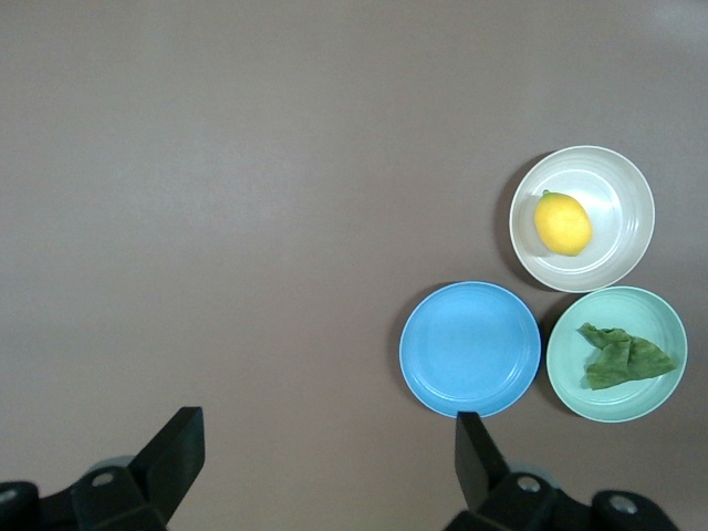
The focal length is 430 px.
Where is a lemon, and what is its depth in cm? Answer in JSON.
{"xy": [561, 220], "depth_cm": 53.8}
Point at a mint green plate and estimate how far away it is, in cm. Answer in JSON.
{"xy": [635, 310], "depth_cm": 60.0}
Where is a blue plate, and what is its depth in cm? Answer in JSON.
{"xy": [470, 340], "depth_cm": 61.2}
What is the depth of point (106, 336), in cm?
62.0
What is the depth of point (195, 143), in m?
0.587
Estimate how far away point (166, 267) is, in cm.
60.8
